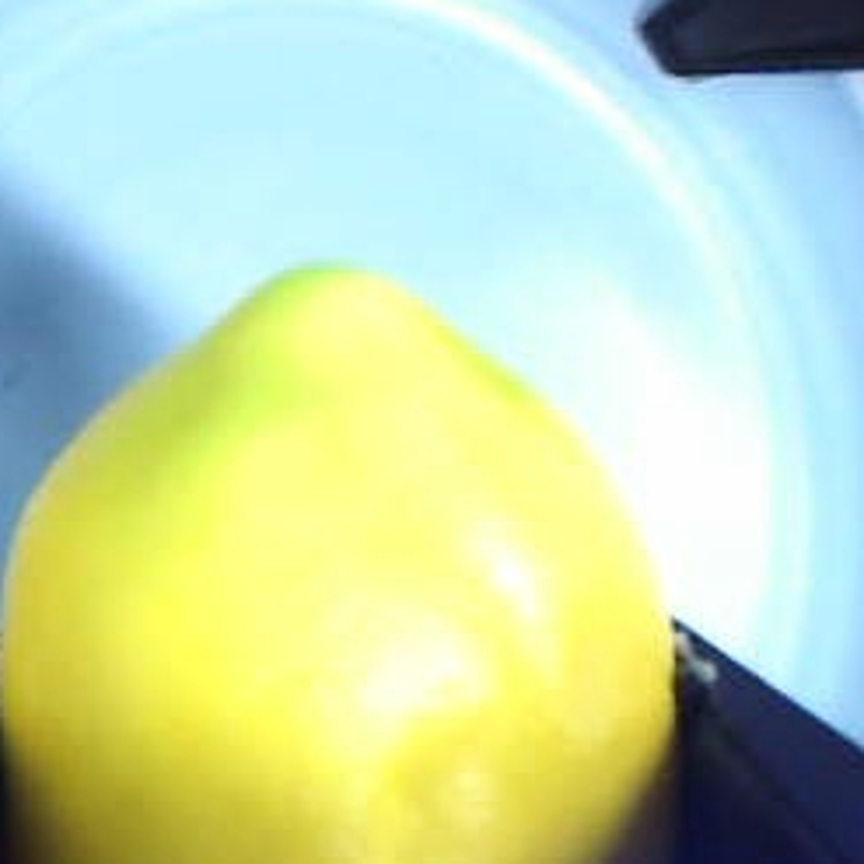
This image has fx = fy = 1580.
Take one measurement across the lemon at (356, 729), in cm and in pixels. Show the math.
True span ≈ 4.8 cm
Opposite edges: (1, 729), (673, 729)
Apparent span = 673 - 1 = 672 px
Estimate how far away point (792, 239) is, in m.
0.263
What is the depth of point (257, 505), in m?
0.109
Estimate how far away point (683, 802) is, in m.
0.118
